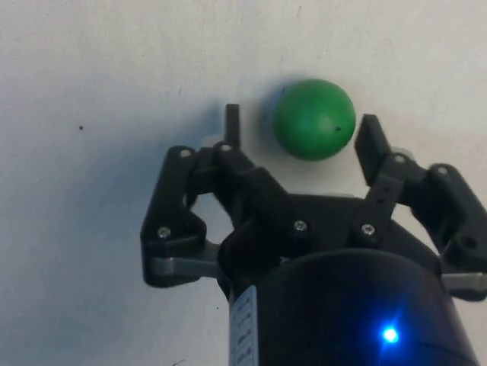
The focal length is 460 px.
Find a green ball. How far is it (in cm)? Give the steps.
Pixel: (313, 126)
Opposite edges: (283, 148), (345, 92)
Apparent size = √((345 − 283)² + (148 − 92)²) = 84 px
True size ≈ 4.1 cm
Depth = focal length × true size / apparent size = 460 × 4.1 / 84 = 22.5 cm
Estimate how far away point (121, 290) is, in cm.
32.4
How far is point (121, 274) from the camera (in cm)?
31.6
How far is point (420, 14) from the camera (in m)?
0.240
